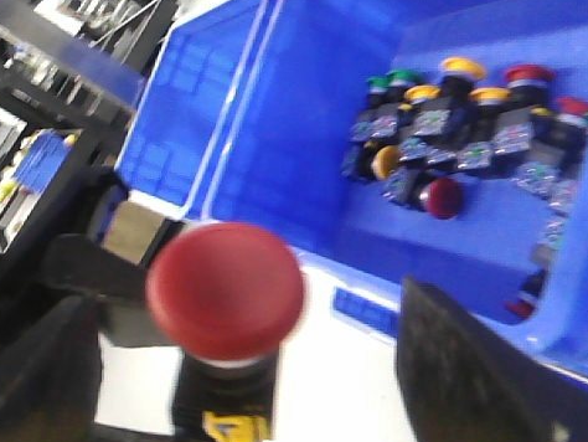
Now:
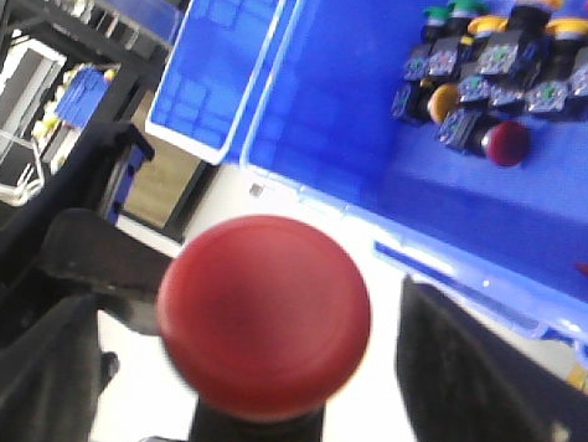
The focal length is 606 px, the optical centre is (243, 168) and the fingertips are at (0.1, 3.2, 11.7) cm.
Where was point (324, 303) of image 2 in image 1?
[271, 279]
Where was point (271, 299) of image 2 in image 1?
[235, 279]
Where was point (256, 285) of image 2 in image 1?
[221, 268]
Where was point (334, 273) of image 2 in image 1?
[281, 262]
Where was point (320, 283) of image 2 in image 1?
[271, 268]
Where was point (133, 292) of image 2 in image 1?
[119, 299]
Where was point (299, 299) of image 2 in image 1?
[256, 279]
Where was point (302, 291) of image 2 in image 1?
[257, 273]
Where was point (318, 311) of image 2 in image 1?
[266, 284]
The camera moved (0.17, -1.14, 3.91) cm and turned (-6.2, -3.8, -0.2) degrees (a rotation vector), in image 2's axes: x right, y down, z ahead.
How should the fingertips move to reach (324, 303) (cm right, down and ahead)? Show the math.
Match in image 1: (271, 279)
Lens distortion: small
Corrected for the turn = (271, 279) rotated by (6.2, 3.8, 0.2) degrees = (311, 213)
Parallax in y = 213 - 303 = -90 px
Pixels from centre = 213 - 168 = 45 px
Depth = (focal length * move down - pixels from centre * move ahead) / parallax = (606 * (-1.14) - 45 * 3.91) / (-90) = (-690.84 - 175.95) / (-90) = -866.79 / (-90) = 9.6 cm
Right of the camera = (x - centre x) * depth / focal length = (324 - 243) * 9.6 / 606 = 1.3 cm
Down from the camera = (y - centre y) * depth / focal length = (303 - 168) * 9.6 / 606 = 2.1 cm
From the fingertips = (right, down, depth) - fingertips = (1.3, 2.1, 9.6) - (0.1, 3.2, 11.7) = (1.2, -1.1, -2.1) cm
Between the fingers? maybe
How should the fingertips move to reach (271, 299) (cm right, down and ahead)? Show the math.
Match in image 1: (235, 279)
Lens distortion: small
Corrected for the turn = (235, 279) rotated by (6.2, 3.8, 0.2) degrees = (275, 212)
Parallax in y = 212 - 299 = -87 px
Pixels from centre = 212 - 168 = 44 px
Depth = (focal length * move down - pixels from centre * move ahead) / parallax = (606 * (-1.14) - 44 * 3.91) / (-87) = (-690.84 - 172.04) / (-87) = -862.88 / (-87) = 9.9 cm
Right of the camera = (x - centre x) * depth / focal length = (271 - 243) * 9.9 / 606 = 0.5 cm
Down from the camera = (y - centre y) * depth / focal length = (299 - 168) * 9.9 / 606 = 2.1 cm
From the fingertips = (right, down, depth) - fingertips = (0.5, 2.1, 9.9) - (0.1, 3.2, 11.7) = (0.4, -1.1, -1.8) cm
Between the fingers? maybe
